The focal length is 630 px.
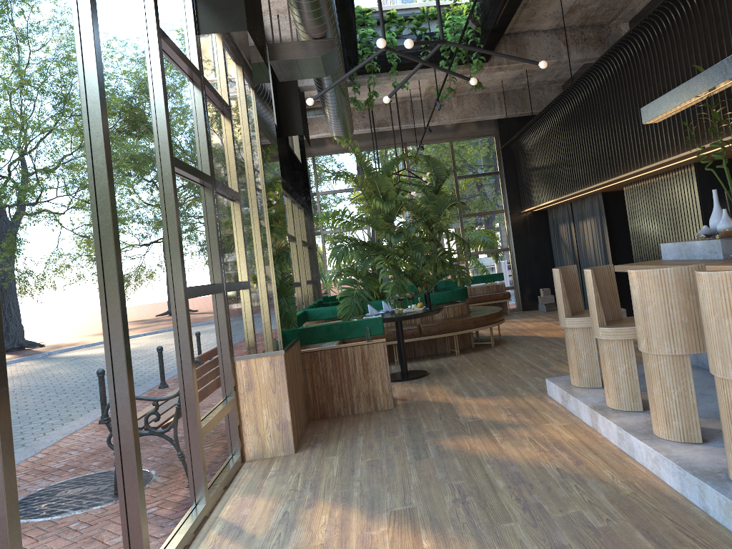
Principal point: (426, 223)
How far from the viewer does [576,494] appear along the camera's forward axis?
3352mm

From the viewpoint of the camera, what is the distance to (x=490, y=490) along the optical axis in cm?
357

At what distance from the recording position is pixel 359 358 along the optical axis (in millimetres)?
5854

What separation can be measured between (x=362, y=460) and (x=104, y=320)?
2.26 m

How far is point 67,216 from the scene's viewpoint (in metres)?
2.56

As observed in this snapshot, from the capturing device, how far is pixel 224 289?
480 centimetres

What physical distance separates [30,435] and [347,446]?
2.95 m

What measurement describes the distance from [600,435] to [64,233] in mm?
3449

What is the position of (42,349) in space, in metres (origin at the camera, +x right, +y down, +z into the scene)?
(-1.36, 0.45, 2.25)

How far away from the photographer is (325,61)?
615 centimetres

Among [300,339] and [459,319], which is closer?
[300,339]

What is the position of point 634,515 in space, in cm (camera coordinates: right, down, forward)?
(99, 139, 302)

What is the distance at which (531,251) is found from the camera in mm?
13184

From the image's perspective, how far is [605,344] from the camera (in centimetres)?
438

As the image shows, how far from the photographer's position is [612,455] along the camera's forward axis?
152 inches

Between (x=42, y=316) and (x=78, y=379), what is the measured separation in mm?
346

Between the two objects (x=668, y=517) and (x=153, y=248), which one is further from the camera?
(x=153, y=248)

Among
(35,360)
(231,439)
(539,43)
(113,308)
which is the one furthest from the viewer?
(539,43)

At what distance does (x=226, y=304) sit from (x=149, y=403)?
1652 millimetres

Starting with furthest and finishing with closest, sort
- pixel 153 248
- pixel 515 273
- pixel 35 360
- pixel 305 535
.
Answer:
1. pixel 515 273
2. pixel 153 248
3. pixel 305 535
4. pixel 35 360

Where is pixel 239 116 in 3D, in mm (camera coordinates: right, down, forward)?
(-1447, -833, 4912)

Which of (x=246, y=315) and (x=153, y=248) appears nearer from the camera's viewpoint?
(x=153, y=248)

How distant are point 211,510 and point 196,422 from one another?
549 millimetres
